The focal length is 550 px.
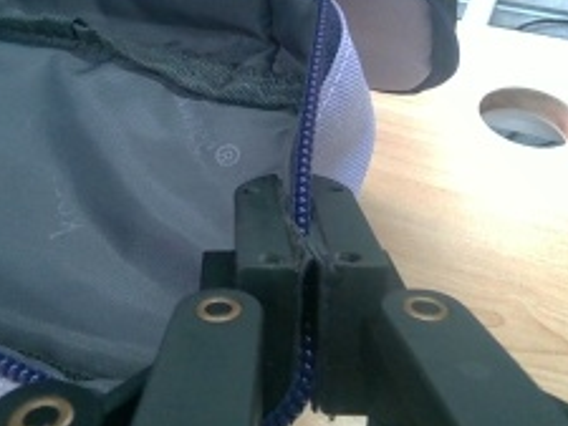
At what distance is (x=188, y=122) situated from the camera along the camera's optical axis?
0.453ft

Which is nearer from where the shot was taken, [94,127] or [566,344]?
[94,127]

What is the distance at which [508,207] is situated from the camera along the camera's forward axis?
255 millimetres

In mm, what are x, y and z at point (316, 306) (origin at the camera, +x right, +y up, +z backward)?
(4, -13, -80)

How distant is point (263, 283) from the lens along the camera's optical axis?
2.98 inches

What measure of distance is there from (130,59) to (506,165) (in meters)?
0.19

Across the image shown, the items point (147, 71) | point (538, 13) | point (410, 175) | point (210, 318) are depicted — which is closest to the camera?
point (210, 318)

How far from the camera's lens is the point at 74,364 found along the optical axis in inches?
3.70

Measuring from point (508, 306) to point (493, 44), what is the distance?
0.19 meters

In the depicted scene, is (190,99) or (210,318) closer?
(210,318)

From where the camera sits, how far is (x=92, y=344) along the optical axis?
9.5 centimetres

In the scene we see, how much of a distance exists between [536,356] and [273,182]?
0.15 m

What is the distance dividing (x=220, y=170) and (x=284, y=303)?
0.06m

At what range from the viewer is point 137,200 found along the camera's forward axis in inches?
4.59

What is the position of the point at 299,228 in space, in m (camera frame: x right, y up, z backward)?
(0.002, -0.002, -0.088)

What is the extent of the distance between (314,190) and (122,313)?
0.04 metres

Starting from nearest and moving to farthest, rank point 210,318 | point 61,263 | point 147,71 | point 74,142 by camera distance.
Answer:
1. point 210,318
2. point 61,263
3. point 74,142
4. point 147,71

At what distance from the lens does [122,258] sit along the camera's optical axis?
109 mm

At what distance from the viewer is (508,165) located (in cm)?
27.4

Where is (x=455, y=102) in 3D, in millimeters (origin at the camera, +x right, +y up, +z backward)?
(93, 61, -305)

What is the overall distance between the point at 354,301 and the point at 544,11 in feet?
5.67

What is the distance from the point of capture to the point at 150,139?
0.13 meters
